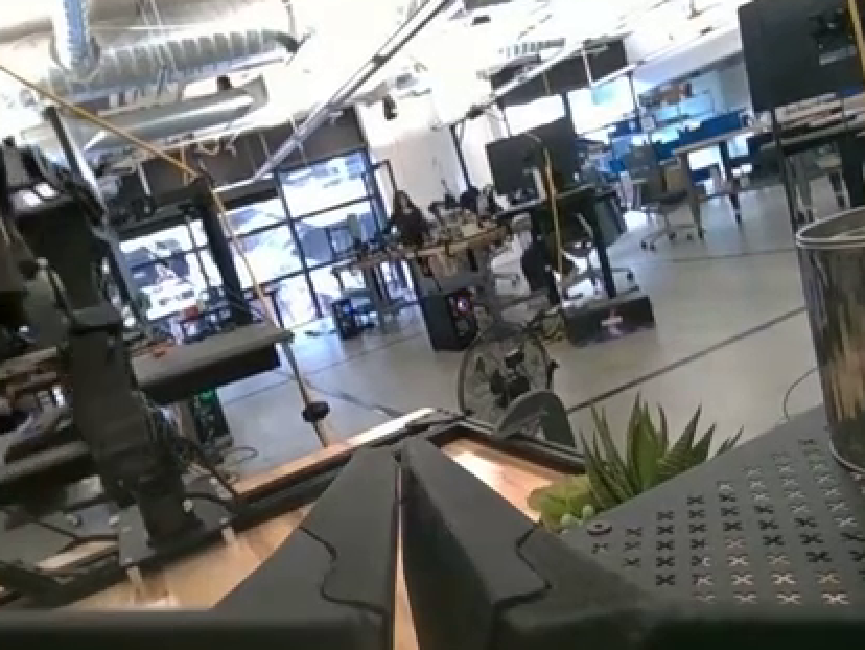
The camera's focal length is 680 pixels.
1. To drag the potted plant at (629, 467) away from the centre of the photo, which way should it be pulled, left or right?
right
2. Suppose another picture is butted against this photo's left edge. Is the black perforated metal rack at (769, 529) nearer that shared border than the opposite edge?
no
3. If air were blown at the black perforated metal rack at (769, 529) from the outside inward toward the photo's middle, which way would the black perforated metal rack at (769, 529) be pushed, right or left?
left
